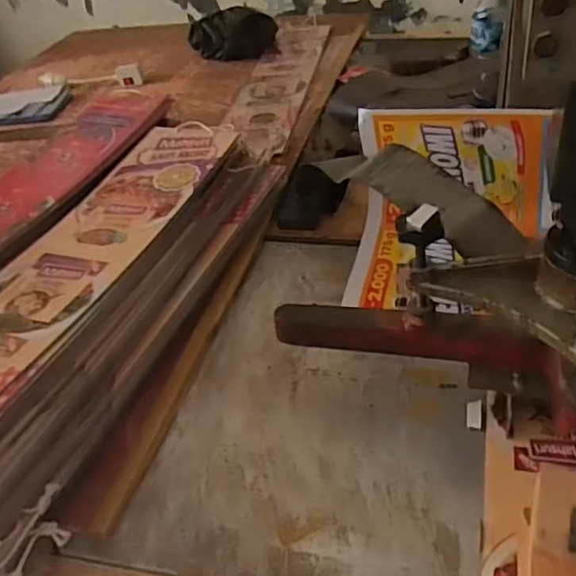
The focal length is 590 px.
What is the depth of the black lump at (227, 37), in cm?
124.3
